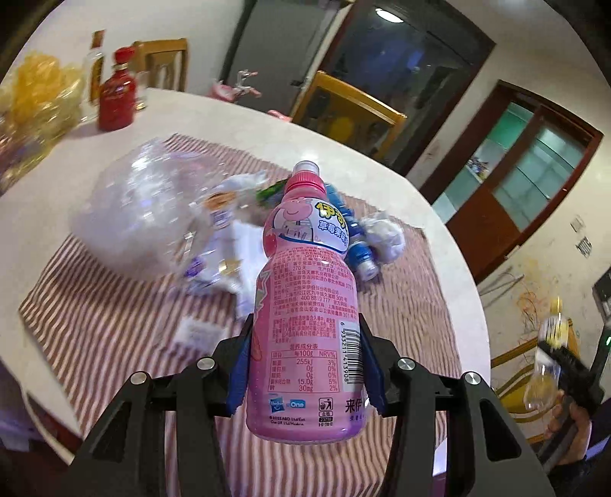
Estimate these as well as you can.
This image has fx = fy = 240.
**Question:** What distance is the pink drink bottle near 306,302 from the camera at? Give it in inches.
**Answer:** 4 inches.

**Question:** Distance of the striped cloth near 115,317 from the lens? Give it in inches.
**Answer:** 7 inches.

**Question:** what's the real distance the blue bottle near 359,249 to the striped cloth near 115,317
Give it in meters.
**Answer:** 0.29 meters.

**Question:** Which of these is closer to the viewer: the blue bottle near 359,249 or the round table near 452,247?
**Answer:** The blue bottle.

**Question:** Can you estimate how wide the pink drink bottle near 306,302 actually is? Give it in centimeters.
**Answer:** 5 centimeters.

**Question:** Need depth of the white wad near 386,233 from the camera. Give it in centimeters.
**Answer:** 32 centimeters.

